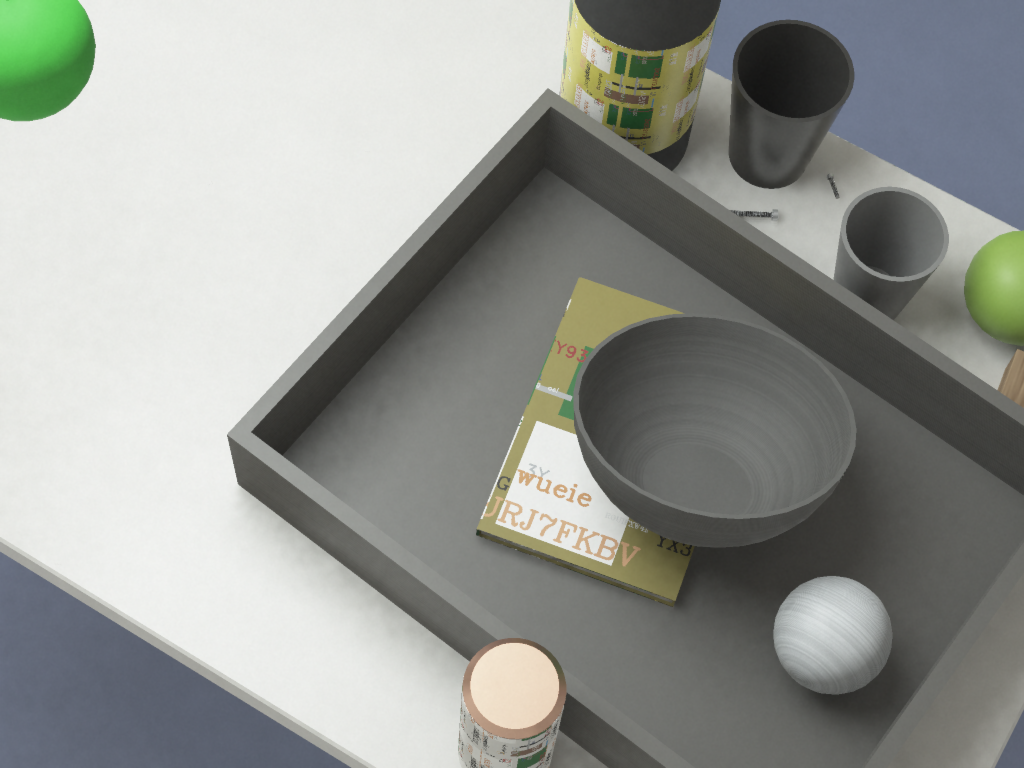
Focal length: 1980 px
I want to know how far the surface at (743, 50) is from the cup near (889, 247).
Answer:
15.4cm
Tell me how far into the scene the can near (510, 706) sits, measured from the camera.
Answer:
100.0cm
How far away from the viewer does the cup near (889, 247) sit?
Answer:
124.4cm
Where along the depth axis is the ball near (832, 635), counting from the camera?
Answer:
109.3cm
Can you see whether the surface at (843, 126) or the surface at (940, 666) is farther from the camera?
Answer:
The surface at (843, 126)
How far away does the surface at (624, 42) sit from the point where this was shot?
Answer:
114.3cm
